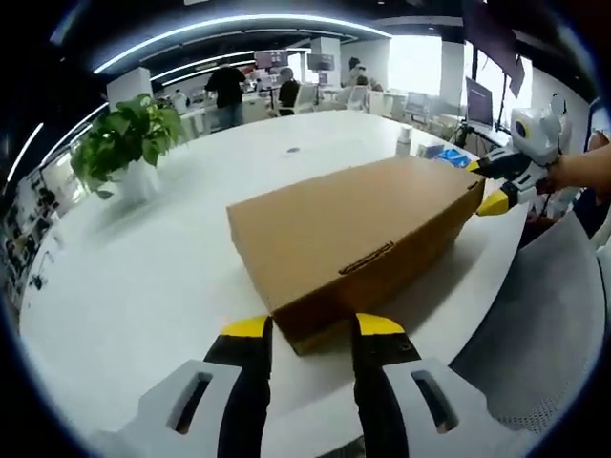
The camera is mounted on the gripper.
Q: Point <244, 139> is how far from the camera?
[1] 0.71 m
[2] 1.00 m
A: [1] 0.71 m
Q: What's the camera's distance to the closed cardboard box located at <359, 239>?
[1] 0.12 m
[2] 0.23 m
A: [1] 0.12 m
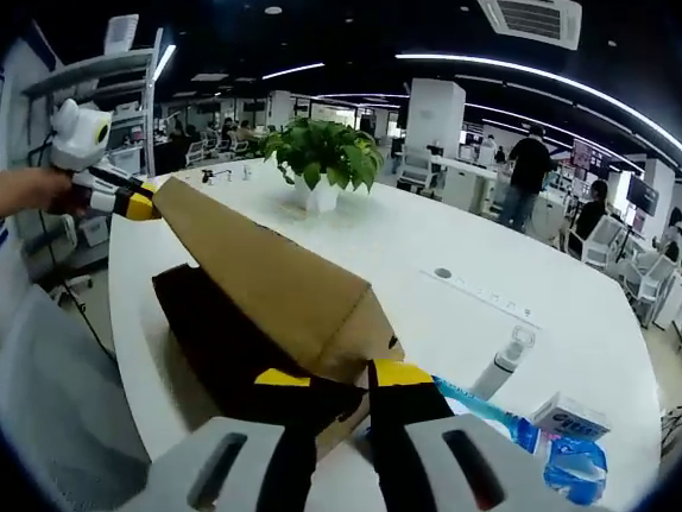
Q: The white bottle located at <498, 367> is how far from the camera?
[1] 1.65 m
[2] 0.41 m
[3] 0.82 m
[4] 0.21 m
A: [4] 0.21 m
Q: What's the camera's distance to point <474, 349>?
[1] 0.32 m
[2] 0.54 m
[3] 0.20 m
A: [1] 0.32 m
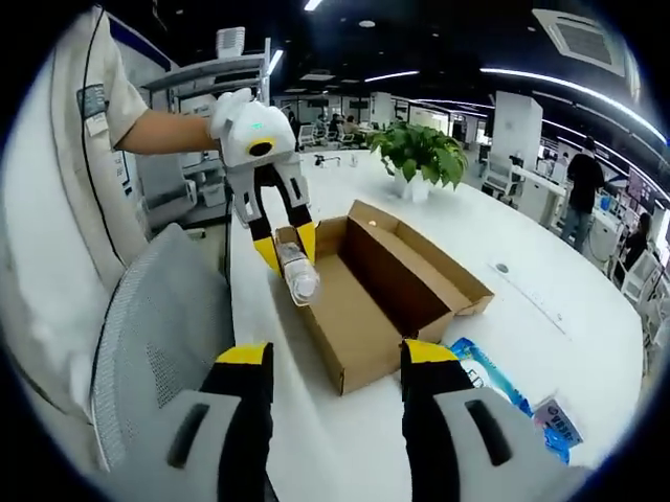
Q: The potted plant located at <423, 157> is how far from the camera?
[1] 0.65 m
[2] 1.37 m
A: [1] 0.65 m
Q: What's the camera's distance to point <169, 322>?
[1] 0.13 m
[2] 0.22 m
A: [2] 0.22 m
